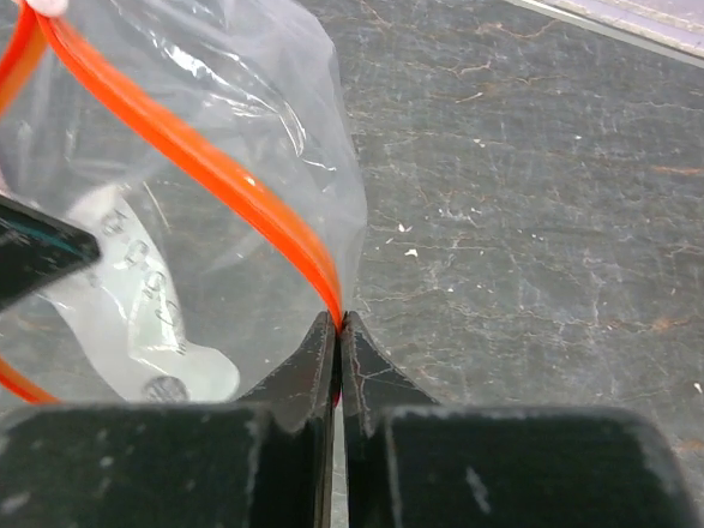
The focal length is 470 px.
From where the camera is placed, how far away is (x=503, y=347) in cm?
39.2

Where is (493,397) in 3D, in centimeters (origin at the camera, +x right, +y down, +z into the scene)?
(11.3, 10.7, 37.6)

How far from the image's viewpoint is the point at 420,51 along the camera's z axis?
50.1 cm

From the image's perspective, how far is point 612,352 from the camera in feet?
1.317

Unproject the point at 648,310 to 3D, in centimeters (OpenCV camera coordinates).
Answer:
(26.5, 4.1, 42.0)

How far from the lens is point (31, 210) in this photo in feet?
0.590

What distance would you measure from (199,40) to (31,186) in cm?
19.7

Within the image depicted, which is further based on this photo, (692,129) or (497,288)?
(692,129)

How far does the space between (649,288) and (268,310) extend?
0.343 metres

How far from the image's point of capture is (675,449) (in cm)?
37.7

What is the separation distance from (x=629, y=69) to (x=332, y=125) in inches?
13.76

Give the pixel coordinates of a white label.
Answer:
(140, 322)

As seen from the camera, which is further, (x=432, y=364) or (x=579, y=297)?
(x=579, y=297)

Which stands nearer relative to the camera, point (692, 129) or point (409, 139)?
point (409, 139)

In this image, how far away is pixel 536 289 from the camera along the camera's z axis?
1.360ft

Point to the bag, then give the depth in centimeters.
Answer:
[236,82], 42.7 centimeters

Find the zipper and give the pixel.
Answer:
(202,155)

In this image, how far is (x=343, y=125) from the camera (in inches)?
17.91

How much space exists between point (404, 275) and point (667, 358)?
238 mm

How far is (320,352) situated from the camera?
0.347 ft
